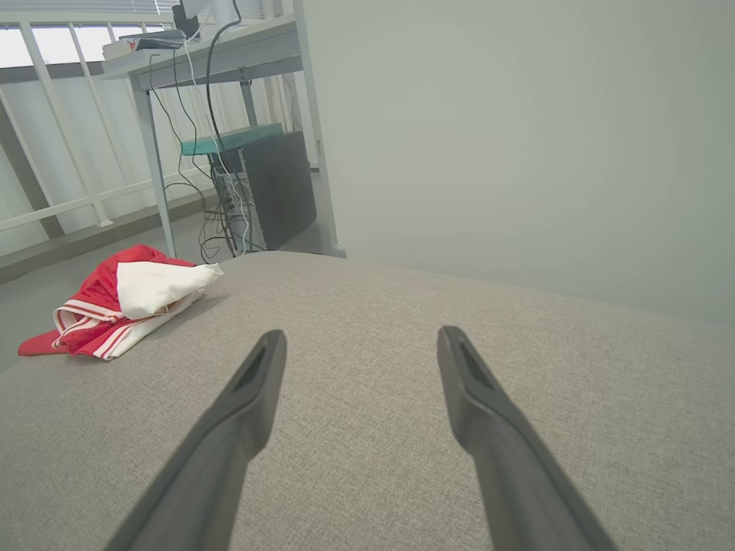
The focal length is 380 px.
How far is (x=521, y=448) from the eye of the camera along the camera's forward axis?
0.067 metres

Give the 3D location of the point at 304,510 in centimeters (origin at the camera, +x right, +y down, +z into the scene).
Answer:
(-4.0, 14.6, 22.2)

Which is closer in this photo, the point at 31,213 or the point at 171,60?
the point at 171,60

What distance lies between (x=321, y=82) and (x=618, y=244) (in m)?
0.672

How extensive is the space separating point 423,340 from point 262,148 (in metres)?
1.541

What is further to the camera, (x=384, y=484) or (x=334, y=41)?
(x=334, y=41)

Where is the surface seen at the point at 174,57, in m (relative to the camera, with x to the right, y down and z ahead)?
(-0.566, -0.635, 1.122)

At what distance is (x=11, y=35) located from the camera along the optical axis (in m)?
1.884

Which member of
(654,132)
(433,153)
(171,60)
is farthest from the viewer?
(171,60)

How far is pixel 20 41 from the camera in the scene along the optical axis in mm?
1916

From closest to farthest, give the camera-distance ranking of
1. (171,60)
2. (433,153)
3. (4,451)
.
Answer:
(4,451) → (433,153) → (171,60)

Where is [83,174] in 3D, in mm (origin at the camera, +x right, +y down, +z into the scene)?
(-1654, -587, 2169)

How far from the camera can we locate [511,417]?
7.4 cm

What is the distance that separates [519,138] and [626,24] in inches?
7.80

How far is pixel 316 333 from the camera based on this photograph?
1.279ft

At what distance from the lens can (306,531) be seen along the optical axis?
0.693 feet

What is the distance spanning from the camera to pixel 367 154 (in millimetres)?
861

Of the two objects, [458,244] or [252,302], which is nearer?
[252,302]

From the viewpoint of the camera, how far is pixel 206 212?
8.644 ft

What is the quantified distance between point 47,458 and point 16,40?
2.616 meters

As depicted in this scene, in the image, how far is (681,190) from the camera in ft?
1.860

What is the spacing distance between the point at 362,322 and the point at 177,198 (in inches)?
108.15

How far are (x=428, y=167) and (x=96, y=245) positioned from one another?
2.223m
